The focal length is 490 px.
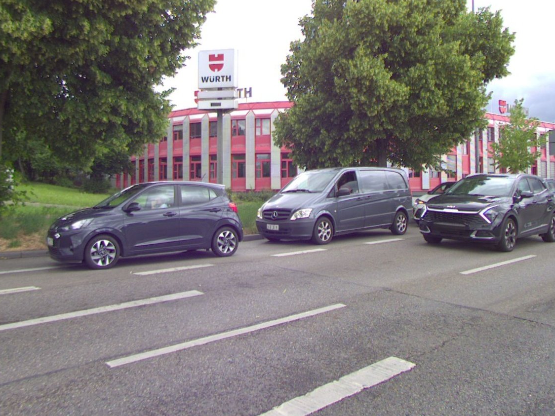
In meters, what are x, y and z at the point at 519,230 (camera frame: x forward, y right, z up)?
(10.93, 5.13, -0.45)

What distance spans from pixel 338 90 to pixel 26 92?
11.8 m

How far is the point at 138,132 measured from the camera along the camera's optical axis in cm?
1268

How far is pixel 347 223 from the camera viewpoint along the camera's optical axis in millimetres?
12220

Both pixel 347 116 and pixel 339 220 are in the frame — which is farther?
pixel 347 116

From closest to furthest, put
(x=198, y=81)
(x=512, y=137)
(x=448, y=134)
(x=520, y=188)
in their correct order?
(x=520, y=188) < (x=448, y=134) < (x=198, y=81) < (x=512, y=137)

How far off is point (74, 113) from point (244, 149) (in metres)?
29.2

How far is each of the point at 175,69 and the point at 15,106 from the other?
4134 millimetres

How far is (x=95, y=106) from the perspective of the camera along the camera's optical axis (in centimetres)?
1101

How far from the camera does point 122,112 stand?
11561mm

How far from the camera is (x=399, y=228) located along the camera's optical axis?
1376 centimetres

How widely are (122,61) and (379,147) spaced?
13.2 meters

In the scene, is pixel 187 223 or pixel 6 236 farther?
pixel 6 236

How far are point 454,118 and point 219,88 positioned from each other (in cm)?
1246

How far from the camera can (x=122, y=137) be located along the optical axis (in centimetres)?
1173

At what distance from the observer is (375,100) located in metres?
16.1

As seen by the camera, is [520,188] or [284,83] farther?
[284,83]

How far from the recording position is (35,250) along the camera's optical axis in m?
10.1

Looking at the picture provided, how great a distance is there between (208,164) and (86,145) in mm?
27693

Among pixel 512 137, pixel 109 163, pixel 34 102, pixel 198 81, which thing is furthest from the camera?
pixel 109 163

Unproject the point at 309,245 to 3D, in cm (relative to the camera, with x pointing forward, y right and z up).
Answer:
(1084, 69, -79)

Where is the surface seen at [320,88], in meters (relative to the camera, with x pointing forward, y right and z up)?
(19.50, 1.70, 4.60)

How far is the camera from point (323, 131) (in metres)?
18.5
